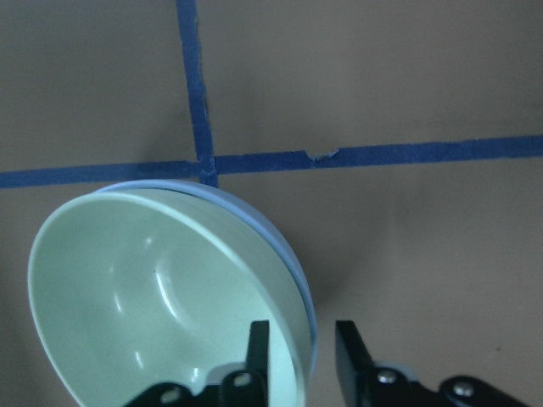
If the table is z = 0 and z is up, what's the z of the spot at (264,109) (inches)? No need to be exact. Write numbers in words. Zero inches.
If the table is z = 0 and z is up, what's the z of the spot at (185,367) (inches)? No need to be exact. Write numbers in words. One inch.
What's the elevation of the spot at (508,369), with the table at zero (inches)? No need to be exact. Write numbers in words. Zero inches.
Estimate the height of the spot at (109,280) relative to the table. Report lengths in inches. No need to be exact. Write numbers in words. One inch.
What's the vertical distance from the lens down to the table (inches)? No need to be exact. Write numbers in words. Eight inches.
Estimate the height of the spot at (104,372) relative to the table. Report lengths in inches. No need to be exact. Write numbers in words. Two inches.
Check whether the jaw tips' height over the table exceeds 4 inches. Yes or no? No.
